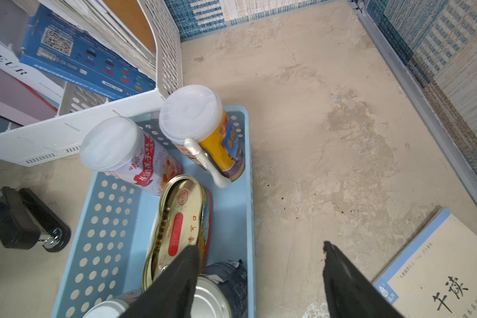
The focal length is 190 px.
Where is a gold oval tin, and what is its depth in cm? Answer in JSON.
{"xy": [185, 203], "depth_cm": 26.5}
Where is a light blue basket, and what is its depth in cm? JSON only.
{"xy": [103, 271], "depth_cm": 24.3}
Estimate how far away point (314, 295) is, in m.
0.24
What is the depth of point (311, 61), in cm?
39.2
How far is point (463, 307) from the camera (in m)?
0.22
